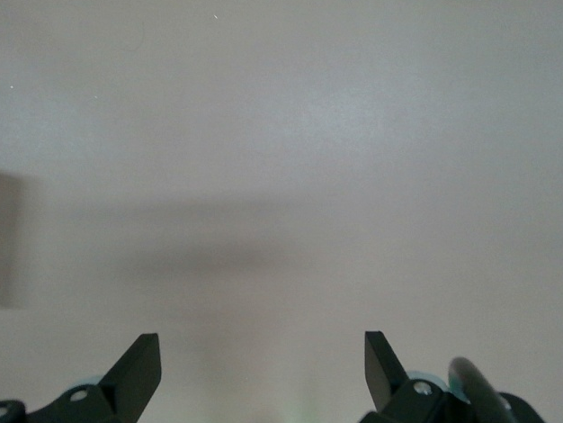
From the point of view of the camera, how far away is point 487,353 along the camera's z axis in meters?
0.647

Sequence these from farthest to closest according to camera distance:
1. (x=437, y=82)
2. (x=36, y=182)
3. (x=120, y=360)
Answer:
(x=36, y=182), (x=437, y=82), (x=120, y=360)

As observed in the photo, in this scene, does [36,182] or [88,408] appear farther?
[36,182]

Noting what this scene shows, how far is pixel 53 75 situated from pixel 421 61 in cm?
62.0

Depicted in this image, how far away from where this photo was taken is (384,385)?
119 millimetres

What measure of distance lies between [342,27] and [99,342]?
2.355ft

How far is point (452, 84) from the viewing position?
57.5cm

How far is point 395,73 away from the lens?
57.5cm

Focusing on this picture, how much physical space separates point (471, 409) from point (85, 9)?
721 mm

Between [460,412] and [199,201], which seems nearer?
[460,412]

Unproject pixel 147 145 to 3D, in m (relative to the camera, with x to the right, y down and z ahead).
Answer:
(-0.233, -0.115, 0.605)

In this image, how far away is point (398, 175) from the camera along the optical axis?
0.601 m

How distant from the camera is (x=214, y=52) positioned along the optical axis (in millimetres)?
578

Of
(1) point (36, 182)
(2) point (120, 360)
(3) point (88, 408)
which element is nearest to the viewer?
(3) point (88, 408)

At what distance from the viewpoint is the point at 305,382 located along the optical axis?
667 millimetres

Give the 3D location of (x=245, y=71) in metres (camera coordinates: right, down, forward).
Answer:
(-0.061, -0.234, 0.581)

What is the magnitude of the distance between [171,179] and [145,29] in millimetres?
251

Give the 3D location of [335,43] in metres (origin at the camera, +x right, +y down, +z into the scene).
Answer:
(0.090, -0.277, 0.570)

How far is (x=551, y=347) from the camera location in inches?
25.28

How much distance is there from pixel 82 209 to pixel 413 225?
23.33 inches

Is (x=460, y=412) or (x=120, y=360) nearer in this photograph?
(x=460, y=412)

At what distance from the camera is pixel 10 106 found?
23.65 inches

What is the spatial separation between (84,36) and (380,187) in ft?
1.847
